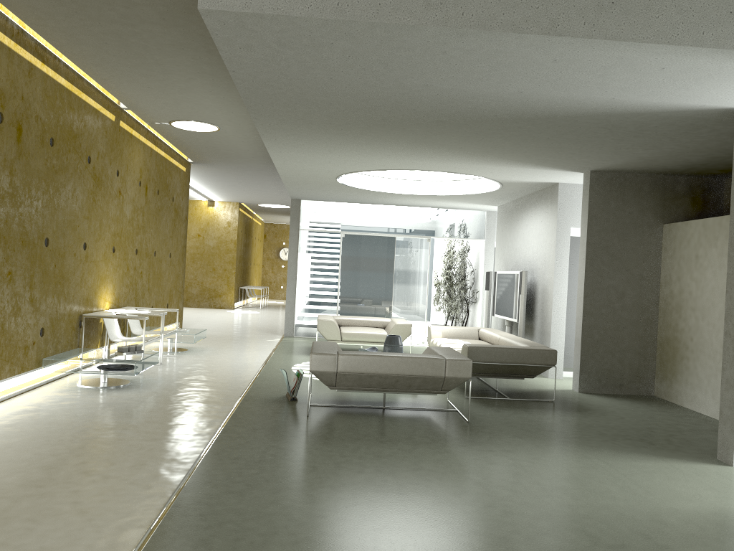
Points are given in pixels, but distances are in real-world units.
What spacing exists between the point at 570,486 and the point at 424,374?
187cm

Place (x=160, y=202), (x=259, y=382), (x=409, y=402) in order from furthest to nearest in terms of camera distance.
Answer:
(x=160, y=202) → (x=259, y=382) → (x=409, y=402)

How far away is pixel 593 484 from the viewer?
4.17 metres

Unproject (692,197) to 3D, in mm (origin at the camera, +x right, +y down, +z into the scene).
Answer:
(3989, -954, 7800)

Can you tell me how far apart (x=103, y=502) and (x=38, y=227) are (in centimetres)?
366

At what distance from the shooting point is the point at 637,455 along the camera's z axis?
497 centimetres

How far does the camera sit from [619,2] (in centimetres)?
362

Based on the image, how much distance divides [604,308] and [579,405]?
144 cm

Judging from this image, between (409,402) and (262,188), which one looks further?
(262,188)

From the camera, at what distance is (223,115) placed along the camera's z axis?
841 centimetres

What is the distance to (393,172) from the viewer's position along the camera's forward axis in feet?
33.9

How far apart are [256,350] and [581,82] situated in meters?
7.02

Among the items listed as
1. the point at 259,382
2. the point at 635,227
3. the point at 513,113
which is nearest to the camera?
the point at 513,113

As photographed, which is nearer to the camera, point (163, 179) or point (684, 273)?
point (684, 273)

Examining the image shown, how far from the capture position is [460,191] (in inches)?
413

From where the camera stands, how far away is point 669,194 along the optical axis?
7.78 meters

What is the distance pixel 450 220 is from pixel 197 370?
21.4 ft

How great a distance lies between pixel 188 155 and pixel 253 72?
7.53 metres

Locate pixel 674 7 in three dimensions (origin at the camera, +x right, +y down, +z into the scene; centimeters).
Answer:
(176, -153, 364)

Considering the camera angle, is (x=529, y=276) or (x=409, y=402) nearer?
(x=409, y=402)

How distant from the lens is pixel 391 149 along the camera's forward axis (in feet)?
23.2

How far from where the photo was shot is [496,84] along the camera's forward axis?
14.9ft

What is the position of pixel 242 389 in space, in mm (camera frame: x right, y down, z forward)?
(-1326, 1219, 6777)
